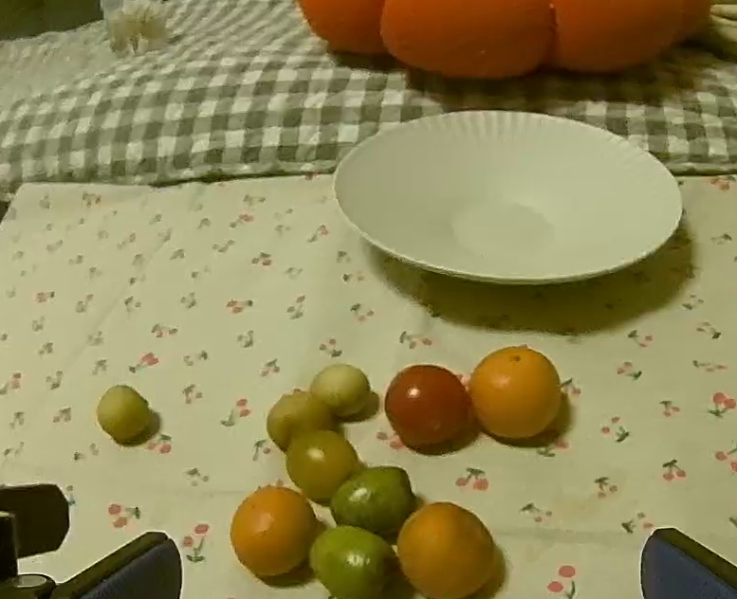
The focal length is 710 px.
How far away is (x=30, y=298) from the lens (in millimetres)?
447

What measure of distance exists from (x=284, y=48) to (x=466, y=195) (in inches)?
10.00

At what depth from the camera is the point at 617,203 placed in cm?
41.9

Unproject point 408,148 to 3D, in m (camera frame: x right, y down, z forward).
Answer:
(0.026, -0.103, 0.472)

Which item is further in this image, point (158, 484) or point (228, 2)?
point (228, 2)

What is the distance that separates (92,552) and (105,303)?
19.4 cm

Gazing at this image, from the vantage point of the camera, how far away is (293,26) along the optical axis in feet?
2.347

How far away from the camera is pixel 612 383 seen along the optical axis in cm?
31.7

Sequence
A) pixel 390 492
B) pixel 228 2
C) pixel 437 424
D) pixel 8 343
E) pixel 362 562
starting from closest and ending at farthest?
pixel 362 562
pixel 390 492
pixel 437 424
pixel 8 343
pixel 228 2

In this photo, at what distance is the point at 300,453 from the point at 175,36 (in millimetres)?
657

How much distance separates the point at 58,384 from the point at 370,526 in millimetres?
213

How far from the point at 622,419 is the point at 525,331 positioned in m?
0.076

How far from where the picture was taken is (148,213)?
1.719 feet

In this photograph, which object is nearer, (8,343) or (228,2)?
(8,343)

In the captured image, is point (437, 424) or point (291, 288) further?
point (291, 288)

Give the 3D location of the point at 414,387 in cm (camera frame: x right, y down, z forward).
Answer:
(1.9, 3.7, 29.9)

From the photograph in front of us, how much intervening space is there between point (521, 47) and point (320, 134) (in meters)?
0.161

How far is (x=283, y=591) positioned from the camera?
0.247 metres

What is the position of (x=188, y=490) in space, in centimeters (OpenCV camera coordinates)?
(-8.0, 8.3, 29.8)

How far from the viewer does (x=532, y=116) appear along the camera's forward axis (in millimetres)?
488

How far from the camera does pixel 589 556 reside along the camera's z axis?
242 mm

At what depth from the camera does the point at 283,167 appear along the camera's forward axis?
0.524m

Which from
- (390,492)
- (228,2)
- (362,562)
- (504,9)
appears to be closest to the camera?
(362,562)
